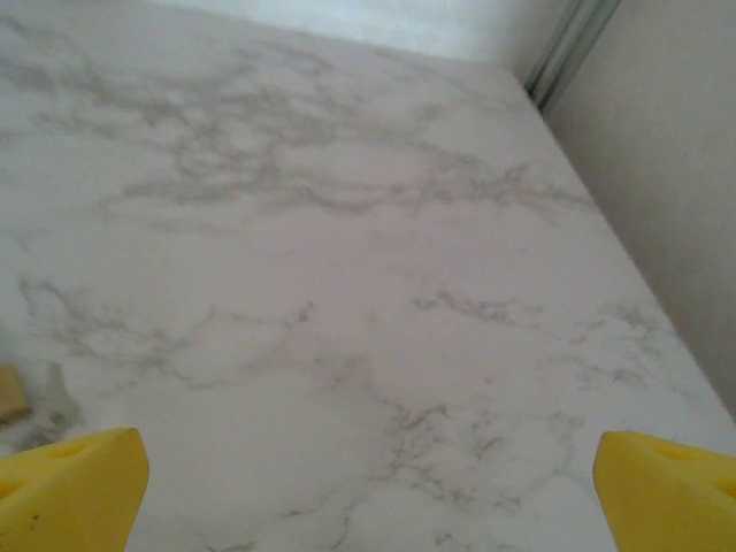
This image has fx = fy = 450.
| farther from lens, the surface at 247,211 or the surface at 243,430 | The surface at 247,211 |
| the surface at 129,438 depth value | 88 mm |
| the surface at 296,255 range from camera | 281 mm |
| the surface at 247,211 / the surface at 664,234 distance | 352 mm |
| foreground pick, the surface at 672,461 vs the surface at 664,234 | The surface at 672,461 |
